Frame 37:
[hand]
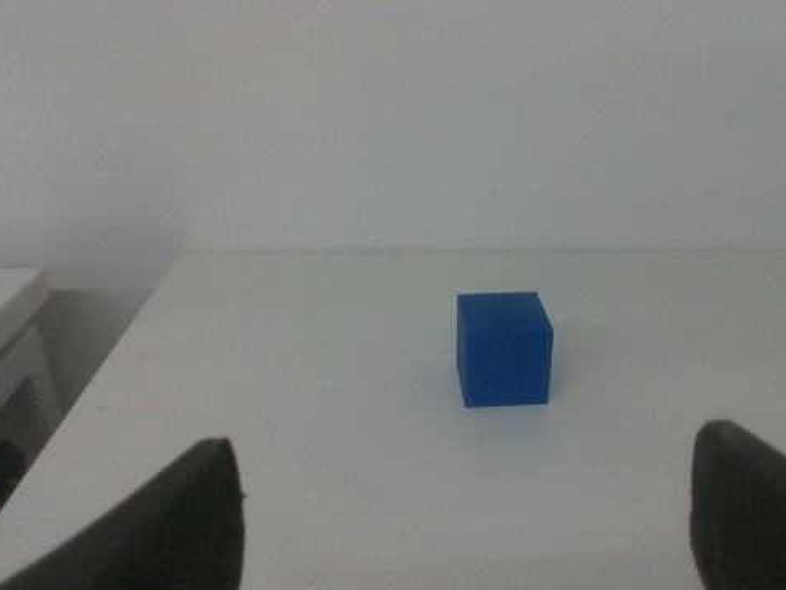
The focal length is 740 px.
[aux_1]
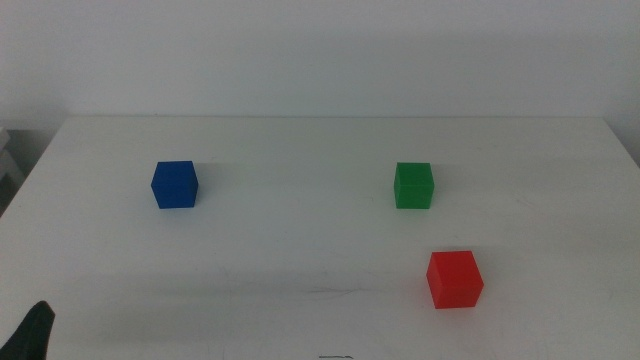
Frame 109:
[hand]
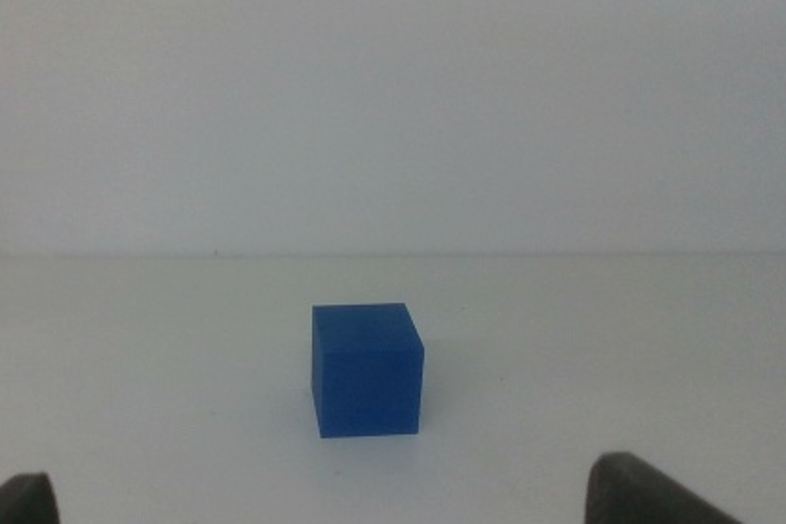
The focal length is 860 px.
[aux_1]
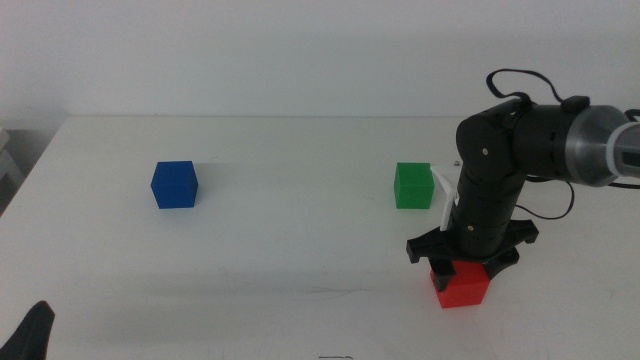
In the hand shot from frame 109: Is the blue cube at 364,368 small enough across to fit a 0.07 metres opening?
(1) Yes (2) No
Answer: 1
